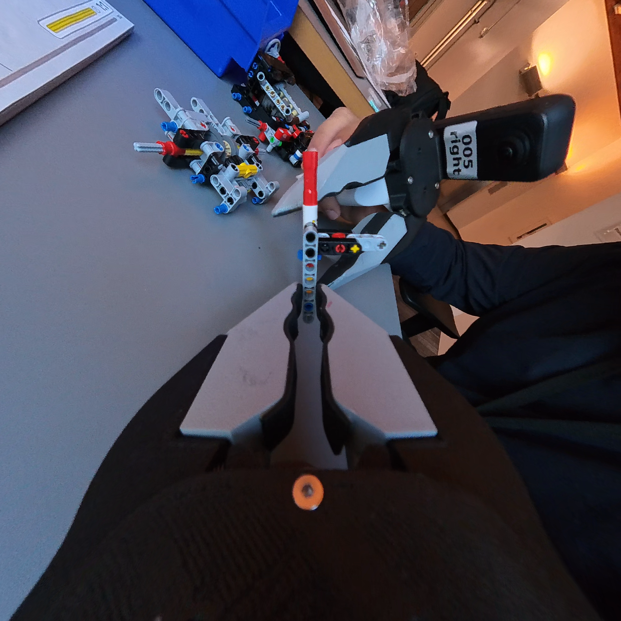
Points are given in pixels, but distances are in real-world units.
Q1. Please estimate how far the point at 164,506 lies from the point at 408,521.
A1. approx 1.7 inches

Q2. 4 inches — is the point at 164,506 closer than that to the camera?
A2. Yep.

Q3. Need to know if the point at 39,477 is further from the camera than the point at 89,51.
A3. Nope.

